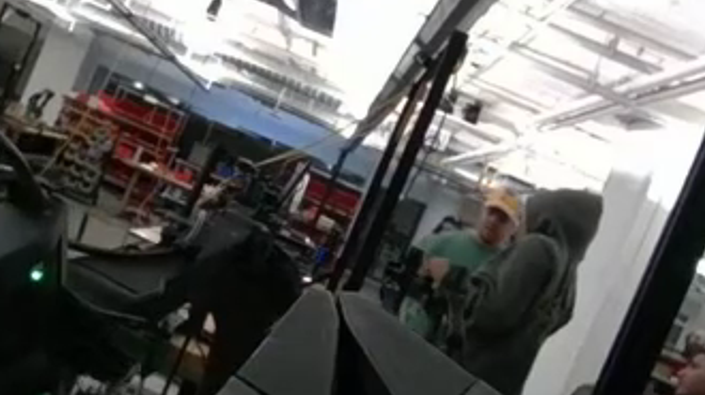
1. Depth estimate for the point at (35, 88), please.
Approximately 5.16 m.
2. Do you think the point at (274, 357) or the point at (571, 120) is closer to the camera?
Going with the point at (274, 357).
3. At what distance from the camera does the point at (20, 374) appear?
It's 0.32 m away.
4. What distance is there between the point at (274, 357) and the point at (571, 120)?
About 5.32 m.
